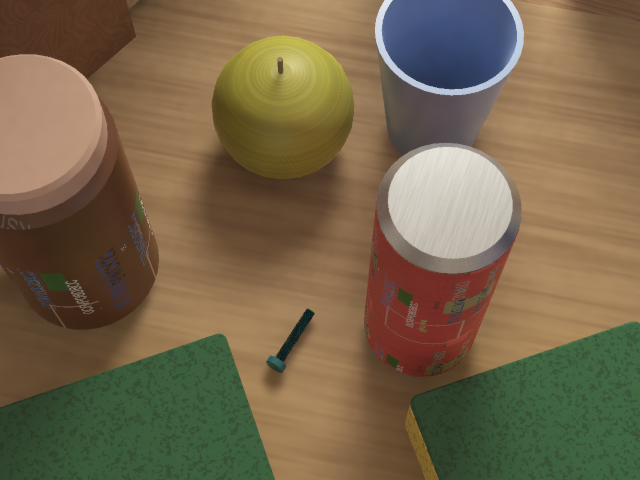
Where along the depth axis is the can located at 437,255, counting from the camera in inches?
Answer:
Around 14.7 inches.
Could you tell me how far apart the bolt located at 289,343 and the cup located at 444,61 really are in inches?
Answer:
Around 6.4 inches.
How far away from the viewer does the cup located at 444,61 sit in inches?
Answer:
Around 21.0 inches.
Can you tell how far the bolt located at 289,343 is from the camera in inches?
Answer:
Around 19.5 inches.
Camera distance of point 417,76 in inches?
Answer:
Around 21.4 inches.
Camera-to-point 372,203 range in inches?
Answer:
Around 20.9 inches.
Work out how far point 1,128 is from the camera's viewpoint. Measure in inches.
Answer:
Around 15.3 inches.
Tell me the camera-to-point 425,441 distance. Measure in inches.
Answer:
Around 17.4 inches.
